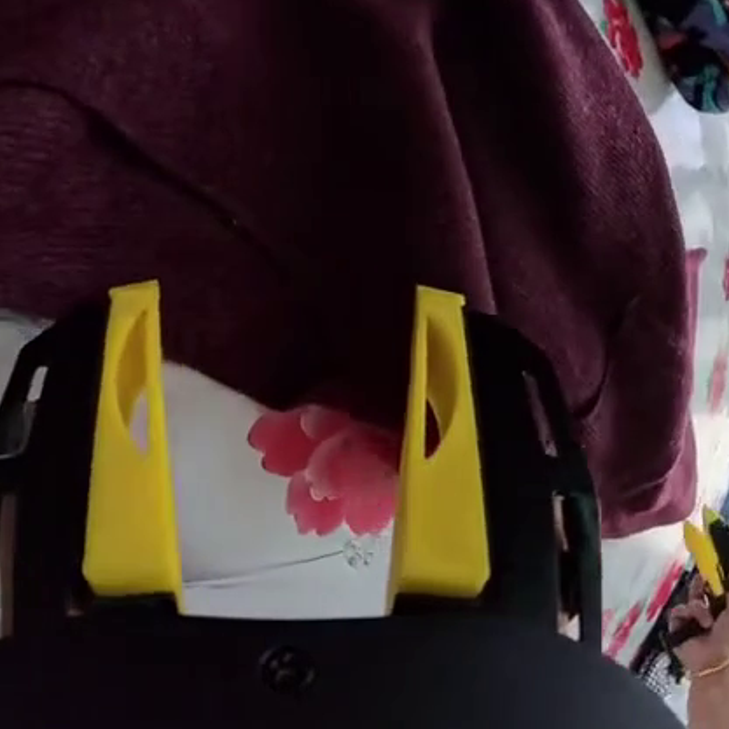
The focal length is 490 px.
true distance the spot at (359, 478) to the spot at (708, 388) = 73.5 cm
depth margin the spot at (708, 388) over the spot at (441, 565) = 65.5 cm
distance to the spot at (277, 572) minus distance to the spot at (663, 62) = -18.6 cm
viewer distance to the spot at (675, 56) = 41.9 cm
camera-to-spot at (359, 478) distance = 27.1 cm
